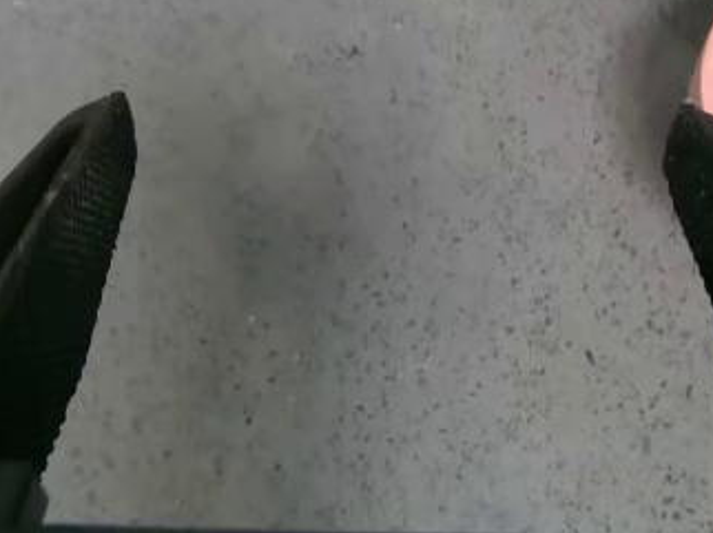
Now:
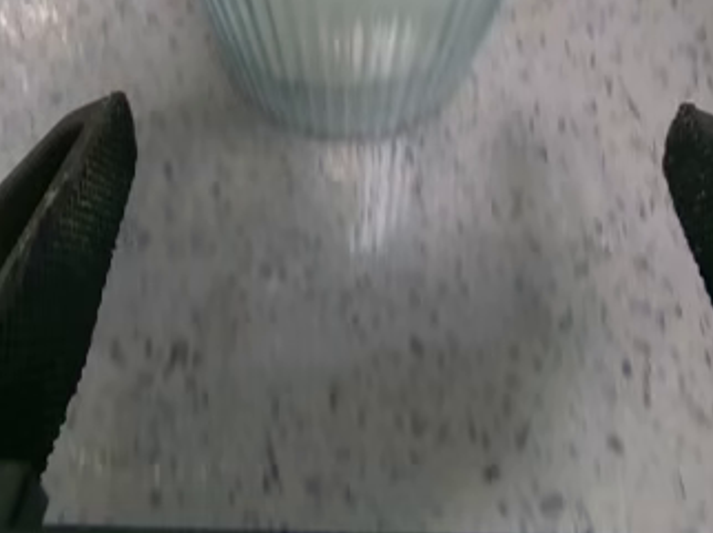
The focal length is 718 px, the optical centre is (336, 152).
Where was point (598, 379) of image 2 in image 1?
[532, 76]
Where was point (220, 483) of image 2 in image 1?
[366, 100]
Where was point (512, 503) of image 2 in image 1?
[488, 117]
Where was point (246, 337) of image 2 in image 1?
[380, 48]
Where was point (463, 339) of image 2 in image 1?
[475, 56]
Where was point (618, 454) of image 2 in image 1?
[536, 104]
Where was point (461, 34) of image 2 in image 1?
out of view
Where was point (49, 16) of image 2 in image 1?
out of view
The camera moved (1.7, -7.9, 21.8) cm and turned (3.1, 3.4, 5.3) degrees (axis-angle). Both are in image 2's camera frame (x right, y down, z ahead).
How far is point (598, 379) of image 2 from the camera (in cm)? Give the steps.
Same point in image 1: (532, 76)
Lens distortion: small
Without the rotation = (532, 76) rotated by (-3.1, -3.4, -5.3) degrees = (480, 100)
Shift in y = 100 - 379 = -279 px
Pixels from centre = 100 - 152 = -52 px
Depth = (focal length * move down - pixels from centre * move ahead) / shift = (718 * (-7.9) - (-52) * 21.8) / (-279) = (-5672.2 - (-1133.6)) / (-279) = -4538.6 / (-279) = 16.3 cm
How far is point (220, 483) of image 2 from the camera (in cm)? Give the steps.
Same point in image 1: (366, 100)
Lens distortion: small
Without the rotation = (366, 100) rotated by (-3.1, -3.4, -5.3) degrees = (320, 138)
Shift in y = 138 - 483 = -345 px
Pixels from centre = 138 - 152 = -14 px
Depth = (focal length * move down - pixels from centre * move ahead) / shift = (718 * (-7.9) - (-14) * 21.8) / (-345) = (-5672.2 - (-305.2)) / (-345) = -5367 / (-345) = 15.6 cm
